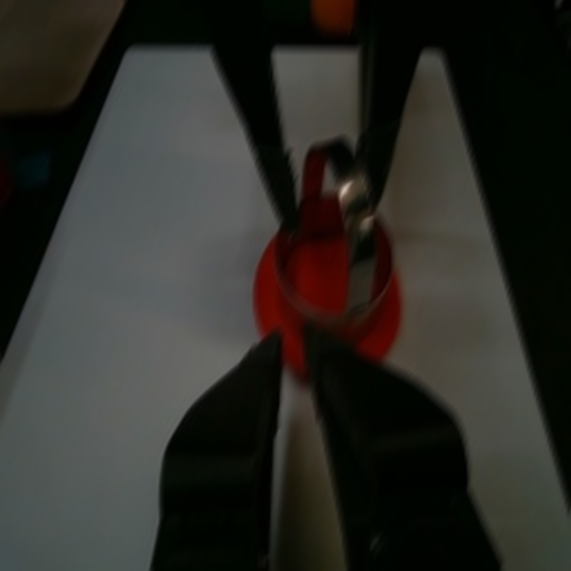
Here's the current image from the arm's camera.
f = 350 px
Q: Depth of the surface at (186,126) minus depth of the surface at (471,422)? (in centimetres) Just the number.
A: 9.5
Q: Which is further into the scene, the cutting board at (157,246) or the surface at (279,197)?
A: cutting board at (157,246)
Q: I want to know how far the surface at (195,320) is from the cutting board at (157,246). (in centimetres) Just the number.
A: 4.7
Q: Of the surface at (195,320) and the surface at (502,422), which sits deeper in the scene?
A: surface at (195,320)
